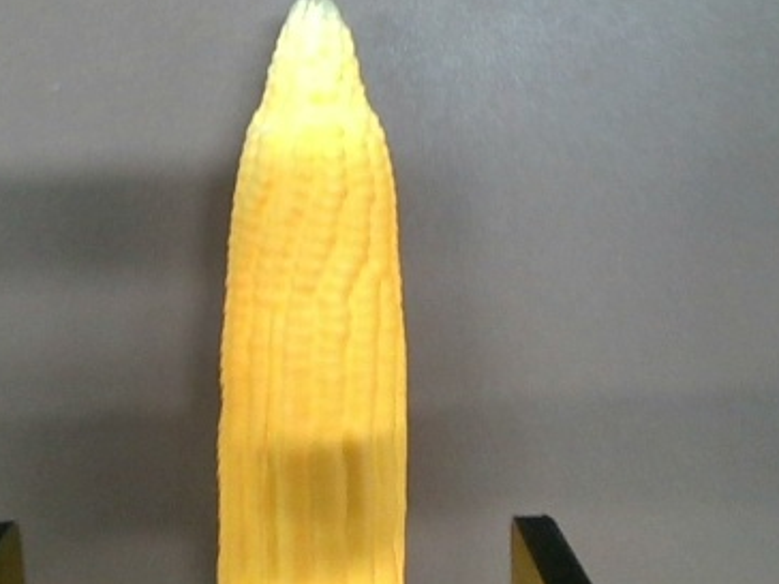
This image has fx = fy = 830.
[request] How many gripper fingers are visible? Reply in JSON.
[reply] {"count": 2}
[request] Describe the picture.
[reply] A yellow ear of corn lies on a plain grey surface, with the tips of two gripper fingers showing at the bottom.
[request] How far should the end effector advance along its axis to be level with the corn located at column 313, row 398?
[reply] around 37 mm
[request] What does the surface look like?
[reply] It is a plain, grey surface with soft shadows across it.
[request] L/R offset to the corn located at column 313, row 398 from the tips?
[reply] 9 mm to the right
